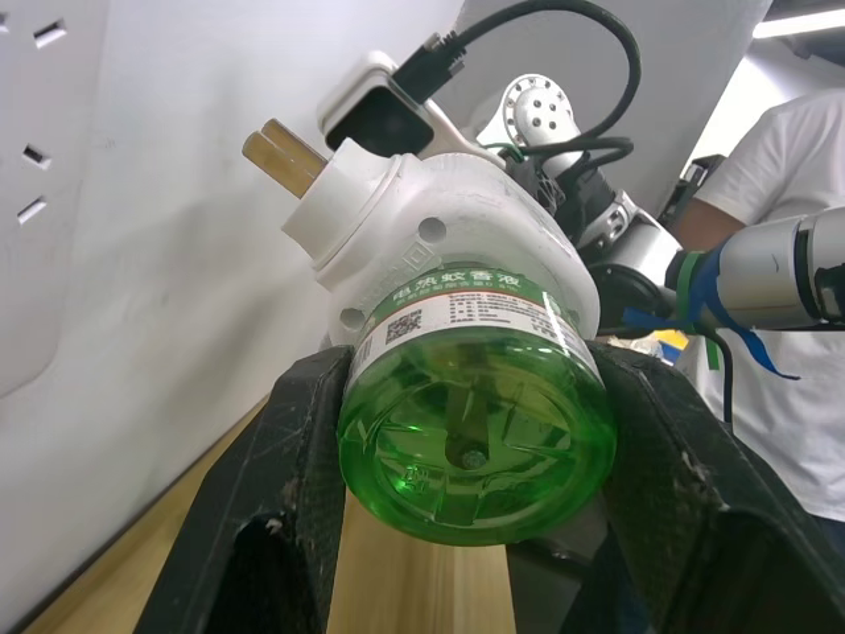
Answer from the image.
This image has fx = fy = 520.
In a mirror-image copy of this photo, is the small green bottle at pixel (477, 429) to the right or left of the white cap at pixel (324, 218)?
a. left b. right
a. left
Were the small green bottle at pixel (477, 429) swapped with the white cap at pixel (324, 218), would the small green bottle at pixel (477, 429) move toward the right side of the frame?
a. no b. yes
a. no
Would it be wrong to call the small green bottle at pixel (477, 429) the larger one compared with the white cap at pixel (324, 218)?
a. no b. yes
a. no
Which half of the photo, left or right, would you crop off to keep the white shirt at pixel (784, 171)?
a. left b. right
a. left
